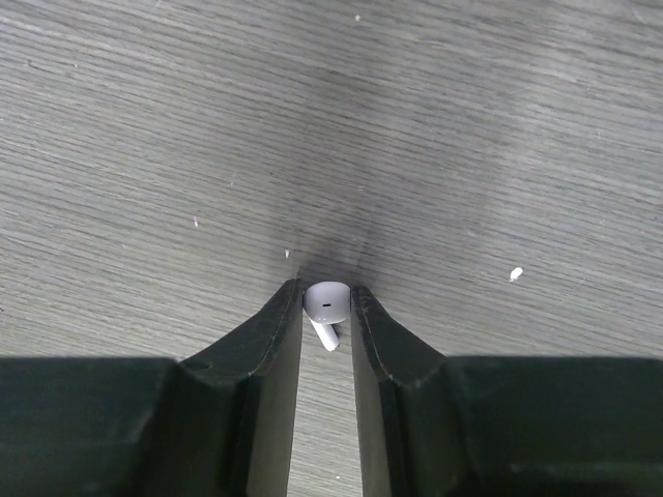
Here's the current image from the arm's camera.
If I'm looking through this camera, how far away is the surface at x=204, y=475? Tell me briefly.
The z-distance from the camera to the surface at x=204, y=475 is 45 mm.

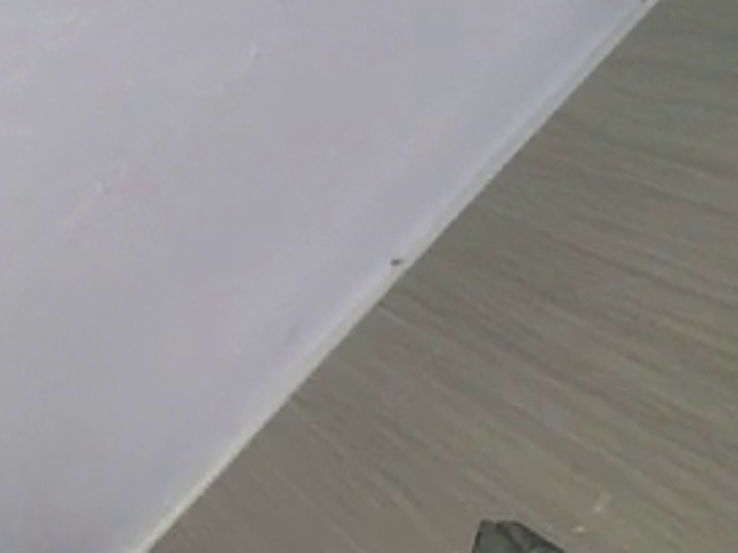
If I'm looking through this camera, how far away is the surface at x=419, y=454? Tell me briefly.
The z-distance from the camera to the surface at x=419, y=454 is 622 mm.

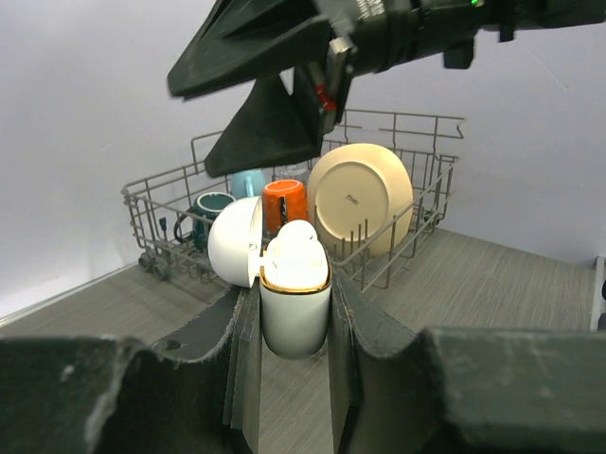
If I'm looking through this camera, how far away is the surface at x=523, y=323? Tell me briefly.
The z-distance from the camera to the surface at x=523, y=323 is 554 mm.

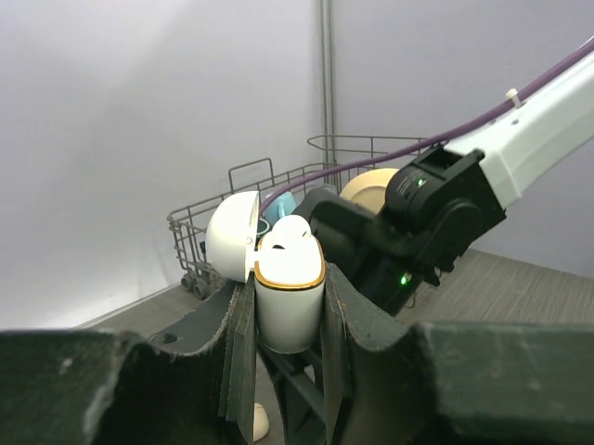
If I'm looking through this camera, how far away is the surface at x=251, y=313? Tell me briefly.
The z-distance from the camera to the surface at x=251, y=313 is 102 mm.

